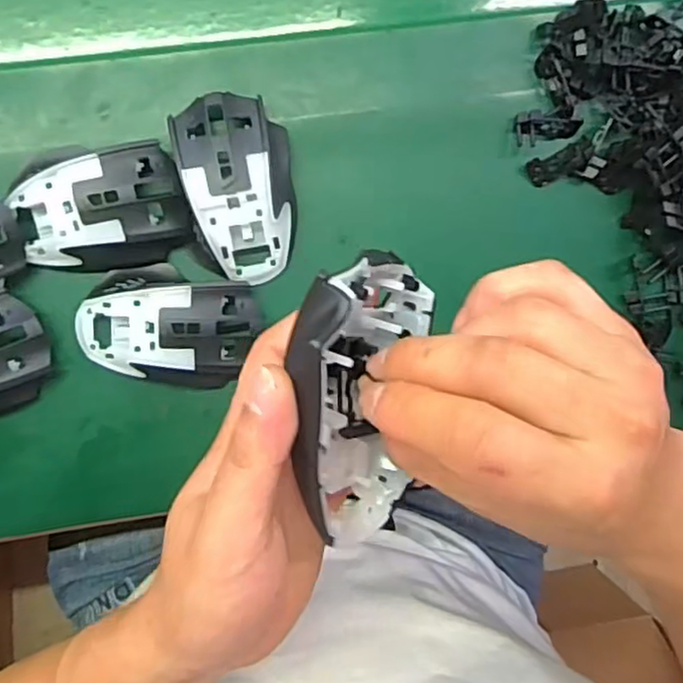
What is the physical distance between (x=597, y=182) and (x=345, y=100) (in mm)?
180

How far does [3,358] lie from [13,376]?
0.044 feet

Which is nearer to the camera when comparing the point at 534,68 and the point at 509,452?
the point at 509,452

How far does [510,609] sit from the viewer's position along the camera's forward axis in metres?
0.457

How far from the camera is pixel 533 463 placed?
20.2 cm

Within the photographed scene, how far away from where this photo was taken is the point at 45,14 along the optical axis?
0.418 m

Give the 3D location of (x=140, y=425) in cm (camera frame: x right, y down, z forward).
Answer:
(-13.3, 5.6, 43.6)

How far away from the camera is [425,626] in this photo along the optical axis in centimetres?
38.2

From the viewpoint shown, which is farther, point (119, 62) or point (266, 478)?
point (119, 62)

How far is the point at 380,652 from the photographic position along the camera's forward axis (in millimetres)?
370

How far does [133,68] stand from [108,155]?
6.7cm

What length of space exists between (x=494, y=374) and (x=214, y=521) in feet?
0.363

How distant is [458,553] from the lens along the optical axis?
0.519 meters

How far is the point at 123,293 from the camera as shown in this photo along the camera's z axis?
16.12 inches

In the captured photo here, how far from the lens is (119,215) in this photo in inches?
15.65

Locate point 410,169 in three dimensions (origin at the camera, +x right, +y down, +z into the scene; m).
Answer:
(0.046, -0.115, 0.441)

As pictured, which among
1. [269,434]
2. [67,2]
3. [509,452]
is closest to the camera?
[509,452]

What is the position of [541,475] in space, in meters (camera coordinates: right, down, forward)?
(0.061, 0.041, 0.202)

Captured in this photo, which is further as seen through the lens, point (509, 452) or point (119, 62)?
point (119, 62)

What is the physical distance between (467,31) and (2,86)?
0.976ft

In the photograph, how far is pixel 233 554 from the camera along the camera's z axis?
0.766 feet

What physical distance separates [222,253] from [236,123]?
8.0 centimetres

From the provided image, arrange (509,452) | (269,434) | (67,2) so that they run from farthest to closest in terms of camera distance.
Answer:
(67,2)
(269,434)
(509,452)
